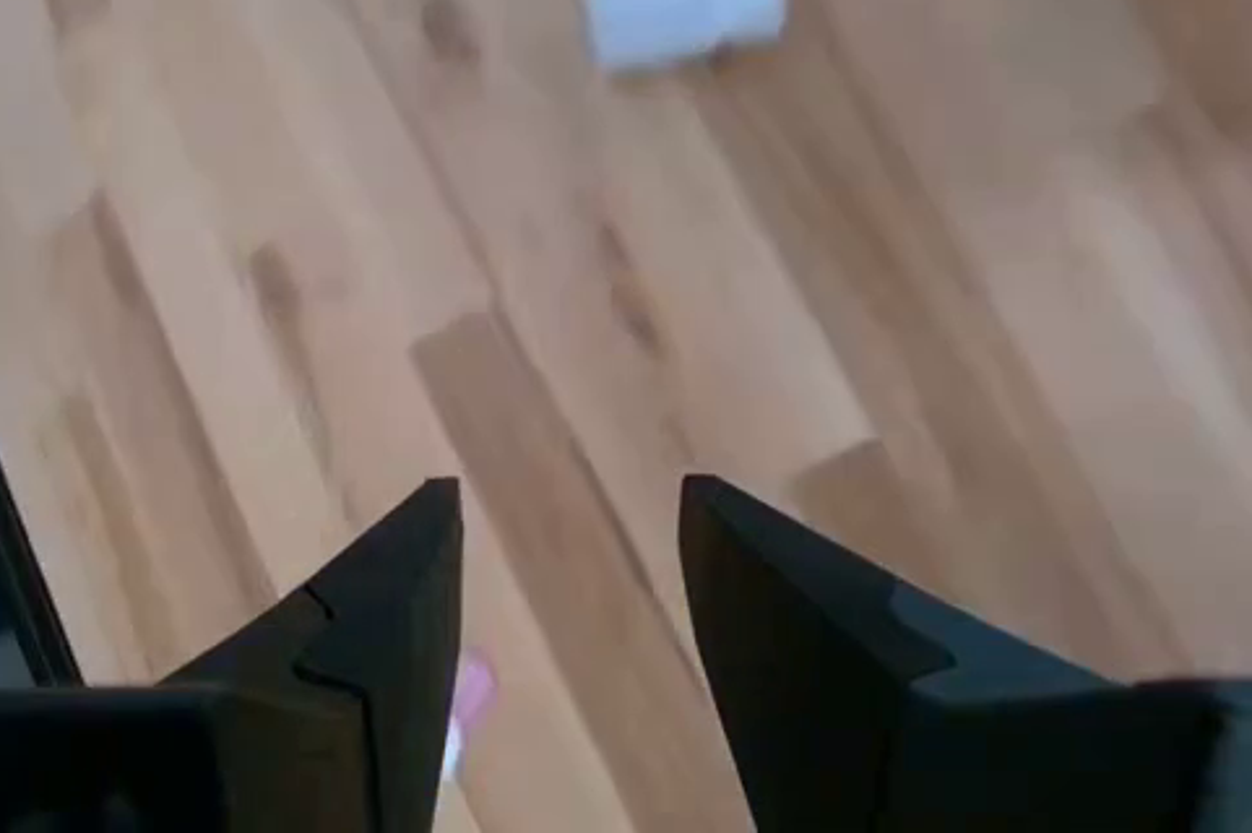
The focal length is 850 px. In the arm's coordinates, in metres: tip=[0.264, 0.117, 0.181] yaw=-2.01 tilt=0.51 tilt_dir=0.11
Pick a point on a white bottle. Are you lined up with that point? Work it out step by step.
White bottle: at (688, 1)
Where the gripper would land: (686, 456)
Error right in the picture ≈ 0.004 m
Error up in the picture ≈ 0.148 m
Picture right, in the arm's axes = (cos(yaw), sin(yaw)) = (cos(-2.01), sin(-2.01)) = (-0.425, -0.905)
Picture up, in the arm's axes = (-sin(yaw), cos(yaw)) = (0.905, -0.425)
Move = error right * picture right + error up * picture up = 0.004 * (-0.425, -0.905) + 0.148 * (0.905, -0.425) = (0.132, -0.067) m
Goal = tip + move = (0.264, 0.117) + (0.132, -0.067) = (0.396, 0.050) m
Length of the move = sqrt(0.132^2 + (-0.067)^2) = 0.148 m
Lined up (within 0.02 m)? 0.148 >= 0.02, so no
